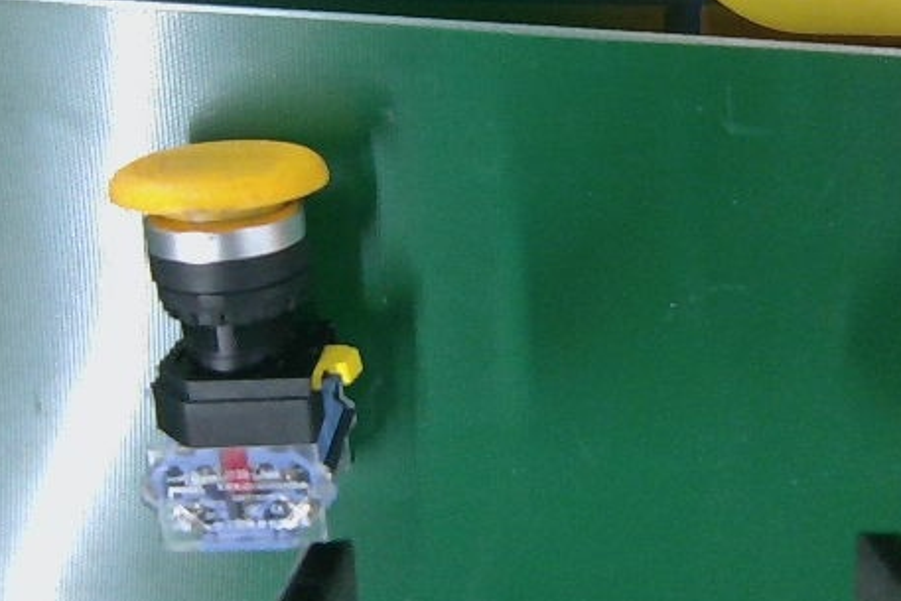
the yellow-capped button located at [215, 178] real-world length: 3.8 centimetres
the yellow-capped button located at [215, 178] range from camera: 15.9 centimetres
